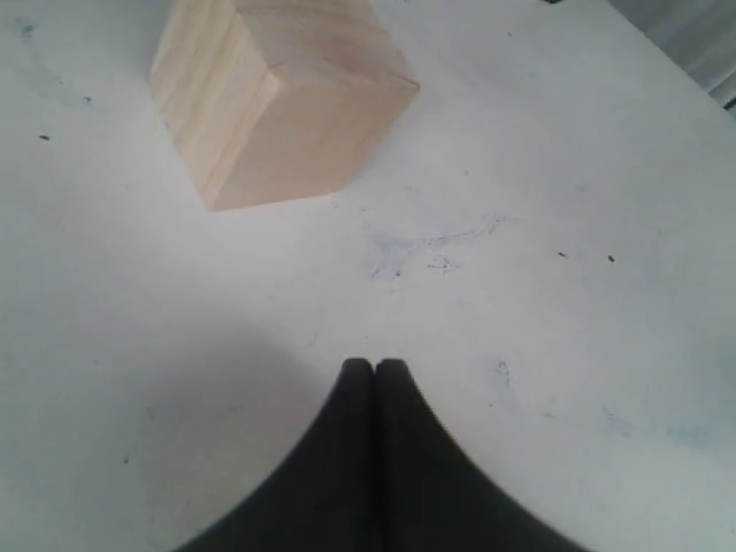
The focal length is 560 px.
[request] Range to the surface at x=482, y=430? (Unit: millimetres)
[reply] 201
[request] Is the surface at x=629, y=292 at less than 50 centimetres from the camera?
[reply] Yes.
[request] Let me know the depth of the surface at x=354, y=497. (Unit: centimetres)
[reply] 7.0
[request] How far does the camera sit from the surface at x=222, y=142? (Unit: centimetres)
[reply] 18.0
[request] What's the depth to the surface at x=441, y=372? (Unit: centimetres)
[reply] 20.8
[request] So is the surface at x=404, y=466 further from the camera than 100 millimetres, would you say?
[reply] No.
